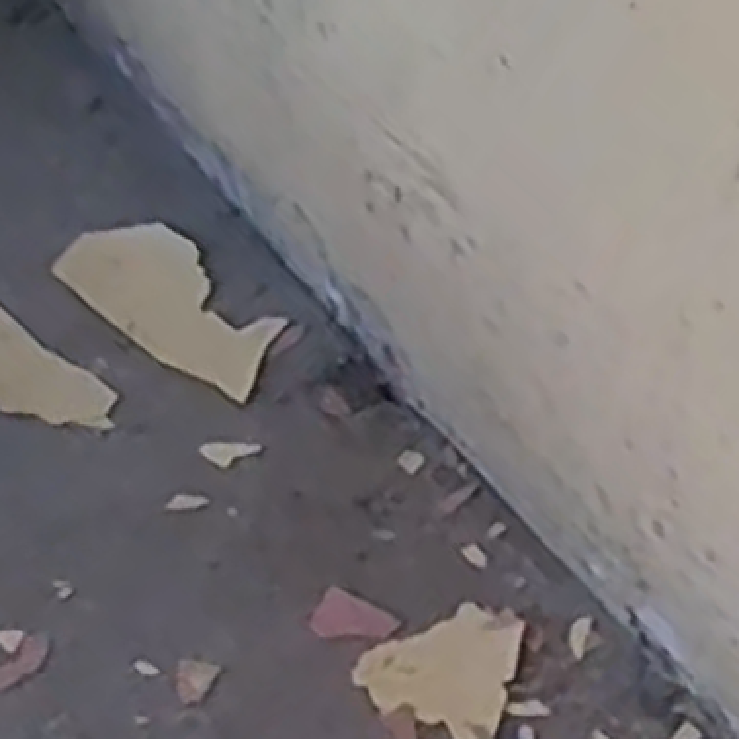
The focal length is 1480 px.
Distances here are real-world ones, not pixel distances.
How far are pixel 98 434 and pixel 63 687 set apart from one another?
17.9cm

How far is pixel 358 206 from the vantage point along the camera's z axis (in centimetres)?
84.6

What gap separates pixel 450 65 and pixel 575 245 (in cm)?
9.6

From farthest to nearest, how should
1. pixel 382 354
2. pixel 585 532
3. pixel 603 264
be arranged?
1. pixel 382 354
2. pixel 585 532
3. pixel 603 264

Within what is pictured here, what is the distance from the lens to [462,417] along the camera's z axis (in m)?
0.87

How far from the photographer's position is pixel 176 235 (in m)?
1.02

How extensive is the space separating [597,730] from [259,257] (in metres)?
0.41

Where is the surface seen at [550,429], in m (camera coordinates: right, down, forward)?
(0.092, 0.031, 0.754)

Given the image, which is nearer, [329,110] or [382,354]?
[329,110]

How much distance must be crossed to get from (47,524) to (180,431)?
100 millimetres

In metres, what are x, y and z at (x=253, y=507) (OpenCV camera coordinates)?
(-0.069, 0.082, 0.872)

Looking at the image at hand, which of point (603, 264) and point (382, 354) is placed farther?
point (382, 354)

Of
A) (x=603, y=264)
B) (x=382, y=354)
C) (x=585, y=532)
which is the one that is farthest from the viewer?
(x=382, y=354)

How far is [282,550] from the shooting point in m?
0.85

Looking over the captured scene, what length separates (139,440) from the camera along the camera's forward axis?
91.7 centimetres

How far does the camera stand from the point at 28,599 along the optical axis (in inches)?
33.16

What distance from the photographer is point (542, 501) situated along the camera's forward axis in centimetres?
79.4

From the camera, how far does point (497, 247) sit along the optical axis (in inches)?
27.95

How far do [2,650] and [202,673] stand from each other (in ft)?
0.39

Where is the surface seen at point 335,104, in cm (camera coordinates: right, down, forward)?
(-1.9, -14.6, 82.4)

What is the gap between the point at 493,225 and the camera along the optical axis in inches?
27.61

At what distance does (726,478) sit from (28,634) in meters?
0.41
